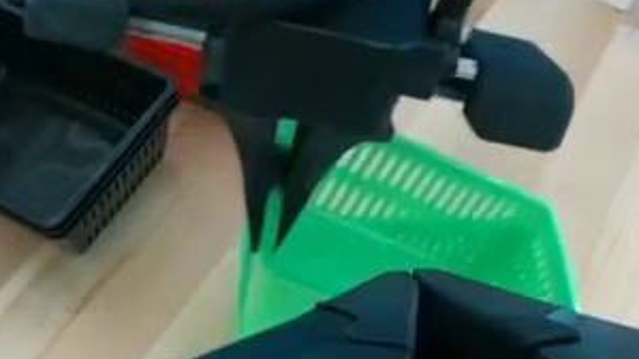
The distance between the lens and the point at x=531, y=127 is 22.4 centimeters.
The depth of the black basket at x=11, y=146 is 41.7 centimeters.
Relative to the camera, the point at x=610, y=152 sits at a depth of 42.8 centimeters.
